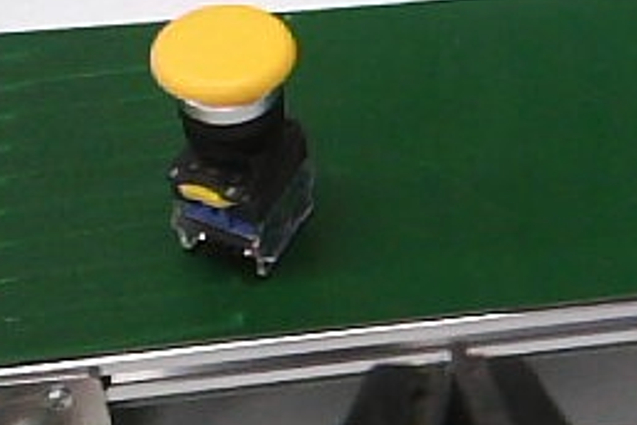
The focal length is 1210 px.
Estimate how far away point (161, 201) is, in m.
0.38
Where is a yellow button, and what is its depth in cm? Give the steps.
Location: (223, 55)
Edges: (151, 55), (295, 55)
Apparent size = 295 - 151 = 144 px
Actual size ≈ 3.8 cm
Distance from the camera = focal length × actual size / apparent size = 1210 × 3.8 / 144 = 31.9 cm
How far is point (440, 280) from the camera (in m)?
0.36
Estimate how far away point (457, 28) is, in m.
0.45
